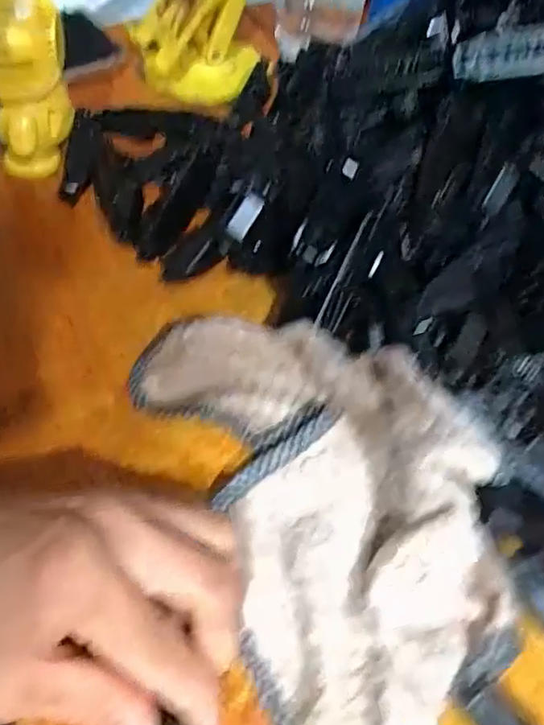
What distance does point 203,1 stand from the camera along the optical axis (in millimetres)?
379

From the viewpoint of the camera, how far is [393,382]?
26.3 centimetres

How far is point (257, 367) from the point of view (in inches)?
10.83

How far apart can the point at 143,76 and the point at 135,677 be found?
36.7cm

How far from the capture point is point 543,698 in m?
0.243

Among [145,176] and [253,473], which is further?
[145,176]

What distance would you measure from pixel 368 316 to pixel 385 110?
0.421 ft

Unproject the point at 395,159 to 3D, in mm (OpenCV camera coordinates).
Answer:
(67, -110, 320)

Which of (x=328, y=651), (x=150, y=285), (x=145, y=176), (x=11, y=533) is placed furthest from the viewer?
(x=145, y=176)

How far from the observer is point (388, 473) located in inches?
10.28

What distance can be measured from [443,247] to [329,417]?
0.106m

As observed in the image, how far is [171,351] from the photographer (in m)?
0.286

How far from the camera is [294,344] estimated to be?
0.281 metres

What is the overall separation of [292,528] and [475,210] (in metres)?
0.173

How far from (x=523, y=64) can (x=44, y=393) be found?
30.6cm

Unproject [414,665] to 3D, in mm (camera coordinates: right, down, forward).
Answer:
(48, 99, 225)

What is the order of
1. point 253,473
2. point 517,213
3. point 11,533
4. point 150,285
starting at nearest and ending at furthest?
1. point 11,533
2. point 253,473
3. point 517,213
4. point 150,285

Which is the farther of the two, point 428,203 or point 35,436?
point 428,203

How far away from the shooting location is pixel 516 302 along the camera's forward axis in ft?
0.928

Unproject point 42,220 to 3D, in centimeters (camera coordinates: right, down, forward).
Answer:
(-13.2, -8.3, 34.8)

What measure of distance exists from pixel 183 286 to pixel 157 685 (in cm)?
18.4

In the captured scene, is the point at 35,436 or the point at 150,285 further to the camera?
the point at 150,285

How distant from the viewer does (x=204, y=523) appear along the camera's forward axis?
0.220m
